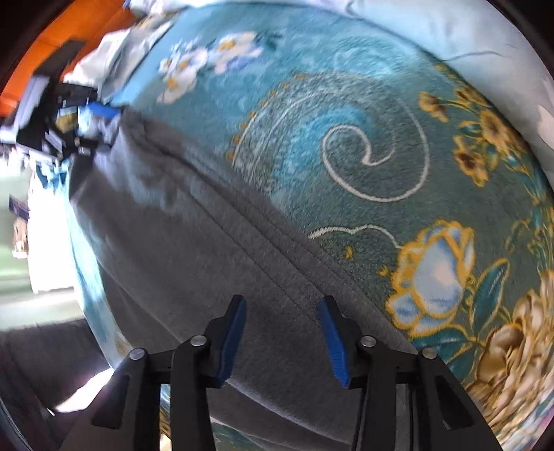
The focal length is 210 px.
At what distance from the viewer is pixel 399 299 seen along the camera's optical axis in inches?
4.85

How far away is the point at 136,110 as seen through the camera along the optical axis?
23.0 centimetres

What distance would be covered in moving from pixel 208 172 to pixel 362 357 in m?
0.157

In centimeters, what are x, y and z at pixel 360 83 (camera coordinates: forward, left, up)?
(13.1, -6.7, 13.3)

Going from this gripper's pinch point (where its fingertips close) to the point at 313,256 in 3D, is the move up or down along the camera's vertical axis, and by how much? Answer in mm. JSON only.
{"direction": "up", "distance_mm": 28}

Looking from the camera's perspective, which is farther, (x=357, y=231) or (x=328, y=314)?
(x=357, y=231)

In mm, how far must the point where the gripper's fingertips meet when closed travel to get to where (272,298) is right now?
6

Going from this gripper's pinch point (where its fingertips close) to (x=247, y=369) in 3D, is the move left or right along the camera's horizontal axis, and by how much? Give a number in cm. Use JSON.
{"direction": "left", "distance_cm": 2.3}

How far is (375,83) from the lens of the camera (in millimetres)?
126

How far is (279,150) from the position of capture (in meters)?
0.152

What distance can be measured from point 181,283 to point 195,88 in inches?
8.64

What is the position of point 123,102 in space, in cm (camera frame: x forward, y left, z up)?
(25.5, 30.3, 27.2)

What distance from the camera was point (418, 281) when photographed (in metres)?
0.119

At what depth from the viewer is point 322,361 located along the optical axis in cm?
12.0

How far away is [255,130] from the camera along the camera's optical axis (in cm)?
15.9

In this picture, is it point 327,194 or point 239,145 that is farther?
point 239,145

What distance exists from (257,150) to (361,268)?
11.8cm

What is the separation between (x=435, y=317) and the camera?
0.114m

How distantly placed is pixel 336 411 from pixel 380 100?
234 mm

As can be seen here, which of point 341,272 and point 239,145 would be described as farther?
point 239,145

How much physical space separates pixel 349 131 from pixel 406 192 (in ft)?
0.199

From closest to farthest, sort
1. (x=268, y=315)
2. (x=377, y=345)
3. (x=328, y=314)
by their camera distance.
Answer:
(x=377, y=345)
(x=328, y=314)
(x=268, y=315)

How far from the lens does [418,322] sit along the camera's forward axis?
118 millimetres

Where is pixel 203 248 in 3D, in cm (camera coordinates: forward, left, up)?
(14.5, 5.5, -0.4)

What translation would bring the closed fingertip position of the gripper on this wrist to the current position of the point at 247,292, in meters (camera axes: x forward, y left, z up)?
(0.004, 0.023, 0.005)

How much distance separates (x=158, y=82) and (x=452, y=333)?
465mm

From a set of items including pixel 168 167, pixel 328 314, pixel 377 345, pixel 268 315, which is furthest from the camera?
pixel 168 167
